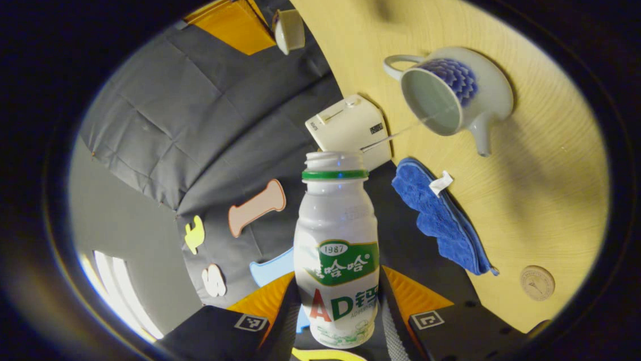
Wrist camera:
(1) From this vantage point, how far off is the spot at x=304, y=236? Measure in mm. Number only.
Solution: 98
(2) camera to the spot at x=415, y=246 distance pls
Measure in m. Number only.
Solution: 0.464
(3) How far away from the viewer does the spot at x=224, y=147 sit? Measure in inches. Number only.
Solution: 31.7
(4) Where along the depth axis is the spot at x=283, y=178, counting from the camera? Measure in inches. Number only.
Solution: 28.7
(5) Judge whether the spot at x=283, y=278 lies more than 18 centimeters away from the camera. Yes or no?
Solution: no
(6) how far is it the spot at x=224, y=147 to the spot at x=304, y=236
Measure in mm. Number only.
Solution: 879
